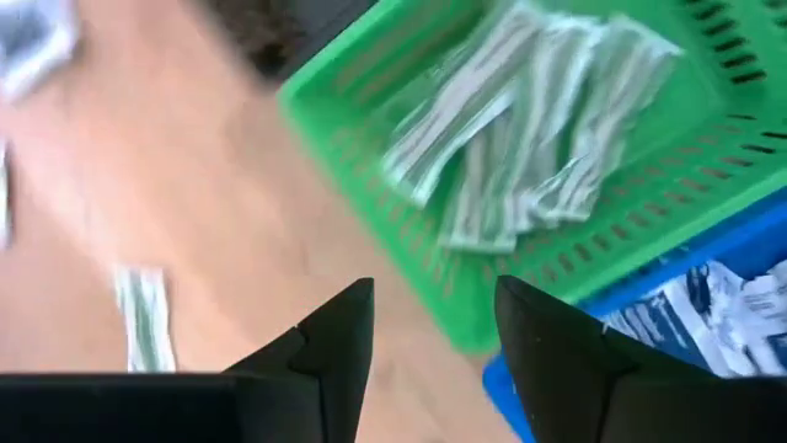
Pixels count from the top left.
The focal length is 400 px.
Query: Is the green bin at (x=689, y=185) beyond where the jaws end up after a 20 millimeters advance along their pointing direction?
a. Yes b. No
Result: a. Yes
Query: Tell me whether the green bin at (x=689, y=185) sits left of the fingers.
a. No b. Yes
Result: a. No
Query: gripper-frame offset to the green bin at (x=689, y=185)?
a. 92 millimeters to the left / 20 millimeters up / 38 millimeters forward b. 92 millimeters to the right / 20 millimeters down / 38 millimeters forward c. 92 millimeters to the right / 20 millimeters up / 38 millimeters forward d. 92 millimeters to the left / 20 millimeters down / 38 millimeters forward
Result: c. 92 millimeters to the right / 20 millimeters up / 38 millimeters forward
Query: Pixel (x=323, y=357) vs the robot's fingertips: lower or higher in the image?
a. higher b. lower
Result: b. lower
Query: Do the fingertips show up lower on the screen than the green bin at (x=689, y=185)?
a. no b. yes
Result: b. yes
